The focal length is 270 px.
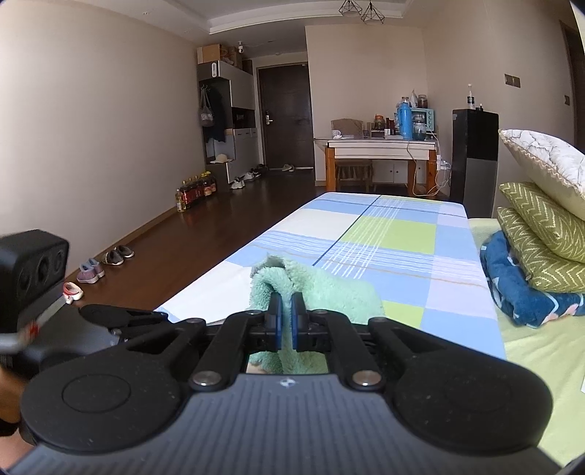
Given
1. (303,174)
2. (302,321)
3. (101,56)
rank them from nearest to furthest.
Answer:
(302,321), (101,56), (303,174)

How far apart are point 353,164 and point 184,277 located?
227.0 centimetres

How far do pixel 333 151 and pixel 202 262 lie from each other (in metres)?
1.368

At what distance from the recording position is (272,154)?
4.781 m

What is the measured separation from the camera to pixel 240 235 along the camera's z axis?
2.260 m

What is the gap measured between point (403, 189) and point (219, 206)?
7.141 ft

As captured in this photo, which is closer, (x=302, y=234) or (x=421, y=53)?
(x=302, y=234)

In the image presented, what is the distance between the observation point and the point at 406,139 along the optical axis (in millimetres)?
2112

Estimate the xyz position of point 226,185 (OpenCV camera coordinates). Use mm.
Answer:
(-881, -717, 3808)

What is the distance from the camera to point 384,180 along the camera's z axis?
318.8 centimetres

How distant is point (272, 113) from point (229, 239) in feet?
10.369

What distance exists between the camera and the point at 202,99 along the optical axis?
3.409m

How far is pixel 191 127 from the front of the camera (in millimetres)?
3275

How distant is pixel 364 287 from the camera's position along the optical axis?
7.01 inches

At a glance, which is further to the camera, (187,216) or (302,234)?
(187,216)

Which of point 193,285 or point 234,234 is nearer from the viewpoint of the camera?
point 193,285

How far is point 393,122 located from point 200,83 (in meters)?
2.720

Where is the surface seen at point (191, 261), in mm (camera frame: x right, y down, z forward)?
(-702, 187, 1905)

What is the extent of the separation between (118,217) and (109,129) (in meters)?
0.854

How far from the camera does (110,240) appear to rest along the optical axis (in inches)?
85.17

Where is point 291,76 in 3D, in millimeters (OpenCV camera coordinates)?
(62, -2738, 4129)

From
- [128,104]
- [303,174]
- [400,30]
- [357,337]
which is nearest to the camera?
[357,337]

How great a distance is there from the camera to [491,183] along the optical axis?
1.648 metres
